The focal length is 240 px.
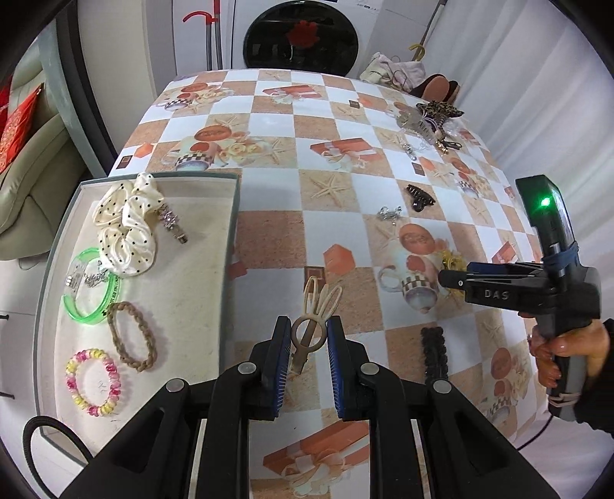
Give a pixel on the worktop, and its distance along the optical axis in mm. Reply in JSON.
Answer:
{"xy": [269, 238], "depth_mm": 224}

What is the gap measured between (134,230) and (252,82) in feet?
1.183

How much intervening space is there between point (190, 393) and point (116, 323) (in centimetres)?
15.7

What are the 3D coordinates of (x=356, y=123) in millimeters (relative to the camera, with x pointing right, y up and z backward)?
(77, 231, -338)

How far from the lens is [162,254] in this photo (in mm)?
192

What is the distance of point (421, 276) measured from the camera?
0.781ft

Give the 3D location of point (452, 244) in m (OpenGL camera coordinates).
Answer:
(0.185, 0.024, -0.268)

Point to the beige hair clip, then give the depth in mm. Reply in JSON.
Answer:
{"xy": [313, 321], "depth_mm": 127}

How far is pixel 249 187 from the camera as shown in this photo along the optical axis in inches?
9.66

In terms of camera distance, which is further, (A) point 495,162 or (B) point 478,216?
(A) point 495,162

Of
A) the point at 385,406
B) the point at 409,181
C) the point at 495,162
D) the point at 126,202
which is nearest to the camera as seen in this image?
the point at 385,406

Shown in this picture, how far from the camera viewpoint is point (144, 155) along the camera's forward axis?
240 mm

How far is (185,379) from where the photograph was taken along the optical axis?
15.5 cm

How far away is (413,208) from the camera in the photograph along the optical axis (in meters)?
0.278

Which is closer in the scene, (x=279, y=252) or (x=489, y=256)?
(x=279, y=252)

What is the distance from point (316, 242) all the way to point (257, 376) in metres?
0.169

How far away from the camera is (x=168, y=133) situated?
0.263 metres

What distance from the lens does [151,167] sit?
0.770ft

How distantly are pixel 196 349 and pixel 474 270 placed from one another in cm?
30.2

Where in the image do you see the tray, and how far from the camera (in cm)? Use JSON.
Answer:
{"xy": [200, 245], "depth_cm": 20.4}
